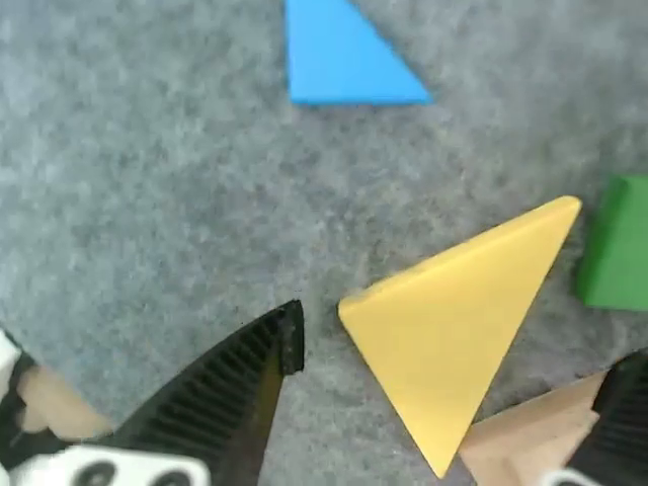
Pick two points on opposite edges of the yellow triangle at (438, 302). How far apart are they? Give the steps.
Real size ≈ 4.2 cm
Endpoints: (390, 277), (511, 340)
Size in pixels = √((511 − 390)² + (340 − 277)²) = 136 px
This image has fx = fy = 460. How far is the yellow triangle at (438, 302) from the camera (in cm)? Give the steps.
Depth = focal length × real size ÷ size in pixels = 460 × 4.2 ÷ 136 = 14.2 cm
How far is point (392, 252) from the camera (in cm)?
14.0
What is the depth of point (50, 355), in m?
0.149
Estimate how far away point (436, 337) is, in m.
0.141
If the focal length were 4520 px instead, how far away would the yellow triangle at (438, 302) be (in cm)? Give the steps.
Depth = focal length × real size ÷ size in pixels = 4520 × 4.2 ÷ 136 = 139.6 cm
